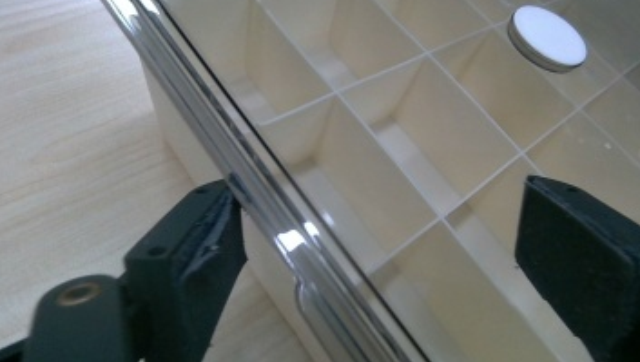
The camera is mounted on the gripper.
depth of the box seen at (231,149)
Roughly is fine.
The distance from the camera to the box seen at (231,149) comes out to 89 mm.

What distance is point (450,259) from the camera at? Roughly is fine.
Relative to the camera, point (450,259) sits at a depth of 144 mm.

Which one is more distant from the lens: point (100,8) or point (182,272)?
Of point (100,8) and point (182,272), the more remote from the camera is point (100,8).

